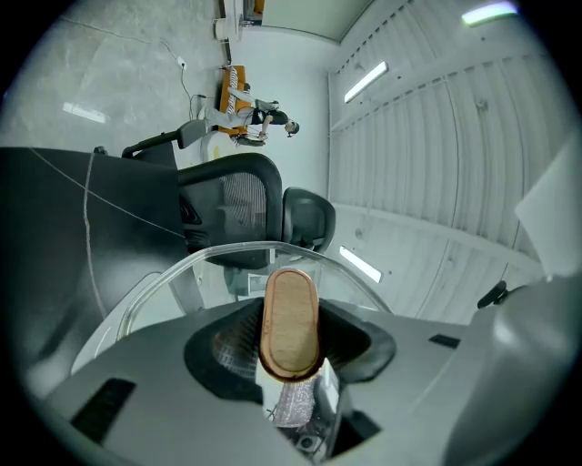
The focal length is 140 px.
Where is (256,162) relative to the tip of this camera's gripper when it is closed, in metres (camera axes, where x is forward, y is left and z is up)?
(0.151, 0.077, 0.194)

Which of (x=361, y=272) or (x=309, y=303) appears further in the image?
(x=361, y=272)

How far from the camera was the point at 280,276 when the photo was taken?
112 millimetres

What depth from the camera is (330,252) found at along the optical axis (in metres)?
3.796

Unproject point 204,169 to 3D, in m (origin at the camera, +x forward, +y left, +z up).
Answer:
(0.268, 0.197, 0.140)

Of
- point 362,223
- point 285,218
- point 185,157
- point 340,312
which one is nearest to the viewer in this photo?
point 340,312

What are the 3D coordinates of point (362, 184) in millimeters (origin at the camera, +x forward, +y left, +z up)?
(2451, -1417, 919)

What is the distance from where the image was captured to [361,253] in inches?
100.63

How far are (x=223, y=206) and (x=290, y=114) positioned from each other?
3682 millimetres

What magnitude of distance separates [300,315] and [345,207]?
302.9 cm

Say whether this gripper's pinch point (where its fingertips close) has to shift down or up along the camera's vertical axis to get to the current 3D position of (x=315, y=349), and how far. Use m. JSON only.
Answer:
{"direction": "down", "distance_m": 0.028}

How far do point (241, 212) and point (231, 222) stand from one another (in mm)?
62

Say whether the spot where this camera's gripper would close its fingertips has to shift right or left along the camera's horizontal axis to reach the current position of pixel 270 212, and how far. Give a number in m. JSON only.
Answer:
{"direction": "left", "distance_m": 0.057}

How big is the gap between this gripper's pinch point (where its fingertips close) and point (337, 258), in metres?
3.596

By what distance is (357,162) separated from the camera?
250.1 centimetres

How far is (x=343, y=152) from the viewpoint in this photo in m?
2.923

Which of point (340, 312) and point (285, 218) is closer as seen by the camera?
point (340, 312)

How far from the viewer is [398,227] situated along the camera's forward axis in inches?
67.26

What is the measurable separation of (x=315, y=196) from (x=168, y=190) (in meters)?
0.372

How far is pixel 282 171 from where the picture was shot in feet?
10.327

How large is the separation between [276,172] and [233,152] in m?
2.928

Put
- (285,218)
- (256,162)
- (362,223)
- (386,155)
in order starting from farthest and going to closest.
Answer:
(362,223), (386,155), (285,218), (256,162)

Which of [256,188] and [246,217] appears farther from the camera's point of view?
[246,217]

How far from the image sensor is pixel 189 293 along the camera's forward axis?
29.2cm

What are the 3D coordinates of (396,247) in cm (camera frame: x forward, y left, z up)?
(174.6, -159.2, -24.5)

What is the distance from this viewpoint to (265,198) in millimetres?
307

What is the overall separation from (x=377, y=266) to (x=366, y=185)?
1512mm
